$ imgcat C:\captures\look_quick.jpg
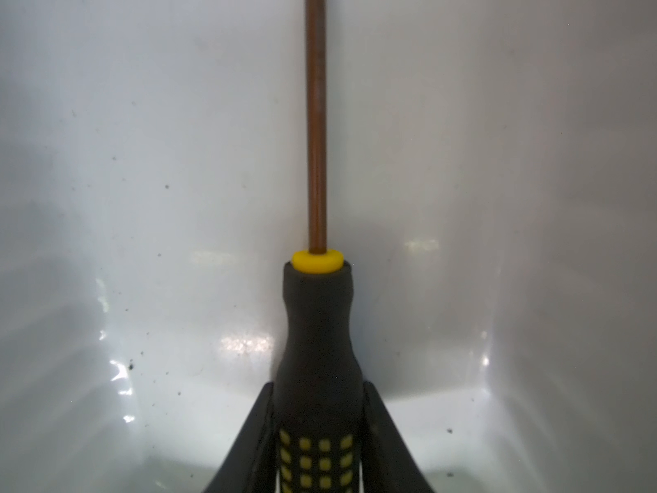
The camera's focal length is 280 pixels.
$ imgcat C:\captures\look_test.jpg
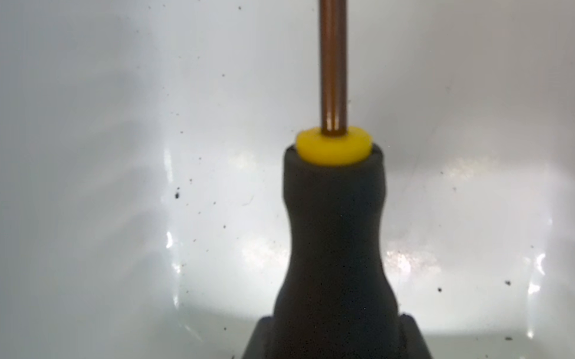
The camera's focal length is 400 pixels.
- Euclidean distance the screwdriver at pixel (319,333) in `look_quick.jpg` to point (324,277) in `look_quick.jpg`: 0.015 meters
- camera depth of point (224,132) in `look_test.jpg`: 0.141 meters
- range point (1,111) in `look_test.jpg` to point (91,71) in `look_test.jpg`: 0.025 meters
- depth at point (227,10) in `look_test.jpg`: 0.126 meters
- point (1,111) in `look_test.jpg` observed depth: 0.105 meters
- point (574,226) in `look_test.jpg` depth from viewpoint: 0.117 meters
